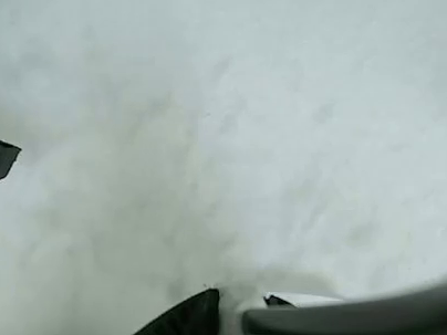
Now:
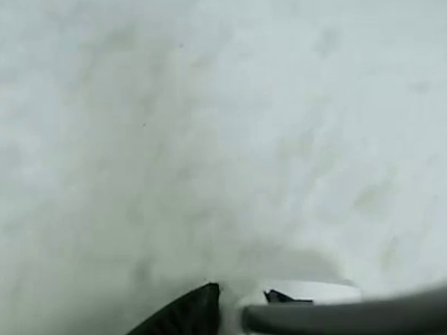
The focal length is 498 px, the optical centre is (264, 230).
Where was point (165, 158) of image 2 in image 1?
[194, 199]
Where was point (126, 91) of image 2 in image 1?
[164, 146]
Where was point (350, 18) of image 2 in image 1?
[342, 92]
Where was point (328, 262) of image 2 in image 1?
[325, 283]
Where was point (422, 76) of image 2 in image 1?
[400, 138]
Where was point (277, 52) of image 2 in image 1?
[284, 118]
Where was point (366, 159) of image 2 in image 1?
[356, 202]
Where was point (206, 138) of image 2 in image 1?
[227, 184]
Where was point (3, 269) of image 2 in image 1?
[62, 285]
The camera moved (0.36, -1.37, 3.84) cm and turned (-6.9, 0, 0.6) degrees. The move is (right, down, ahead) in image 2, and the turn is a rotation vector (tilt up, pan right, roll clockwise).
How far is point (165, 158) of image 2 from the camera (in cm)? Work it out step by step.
Same point in image 1: (194, 199)
Lens distortion: small
With the camera's turn undone = (194, 199) rotated by (6.9, 0, -0.6) degrees = (192, 139)
Shift in x = 192 - 165 = 27 px
Pixels from centre = 192 - 264 = -72 px
Depth = (focal length * move right - pixels from centre * move ahead) / shift = (498 * 0.36 - (-72) * 3.84) / 27 = (179.28 - (-276.48)) / 27 = 455.76 / 27 = 16.9 cm
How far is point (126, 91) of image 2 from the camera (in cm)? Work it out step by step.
Same point in image 1: (164, 146)
Lens distortion: small
With the camera's turn undone = (164, 146) rotated by (6.9, 0, -0.6) degrees = (160, 84)
Shift in x = 160 - 126 = 34 px
Pixels from centre = 160 - 264 = -104 px
Depth = (focal length * move right - pixels from centre * move ahead) / shift = (498 * 0.36 - (-104) * 3.84) / 34 = (179.28 - (-399.36)) / 34 = 578.64 / 34 = 17.0 cm
